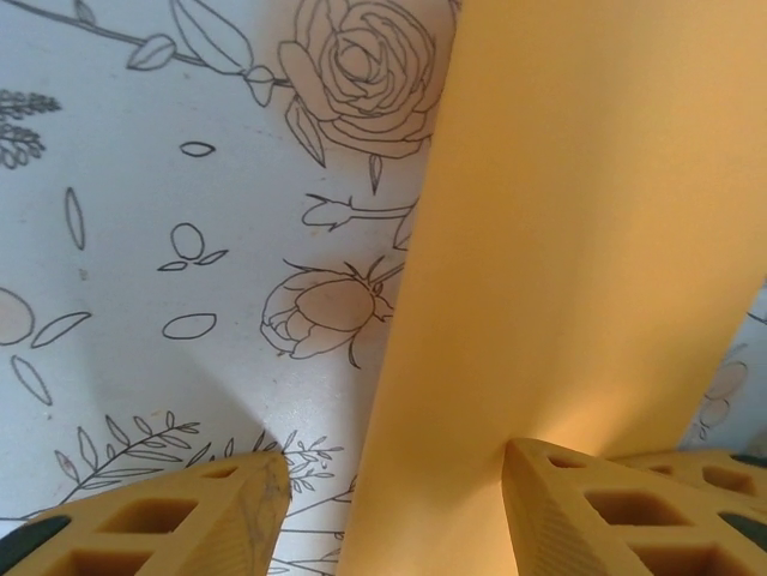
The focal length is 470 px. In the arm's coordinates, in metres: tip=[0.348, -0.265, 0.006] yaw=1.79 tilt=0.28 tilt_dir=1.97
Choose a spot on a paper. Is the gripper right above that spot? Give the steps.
Paper: at (563, 240)
Going straight down, the gripper lands at: (388, 464)
Gap right in the image ≈ 0.032 m
Gap up in the image ≈ 0.043 m
Image right, in the arm's axes = (cos(yaw), sin(yaw)) = (cos(1.79), sin(1.79)) = (-0.217, 0.976)
Image up, in the arm's axes = (-sin(yaw), cos(yaw)) = (-0.976, -0.217)
Move = gap right × image right + gap up × image up = 0.032 × (-0.217, 0.976) + 0.043 × (-0.976, -0.217) = (-0.049, 0.022) m
Target = tip + move = (0.348, -0.265) + (-0.049, 0.022) = (0.299, -0.243) m
Distance to move = √((-0.049)² + 0.022²) = 0.054 m
Lined up (within 0.02 m)? 0.054 ≥ 0.02, so no
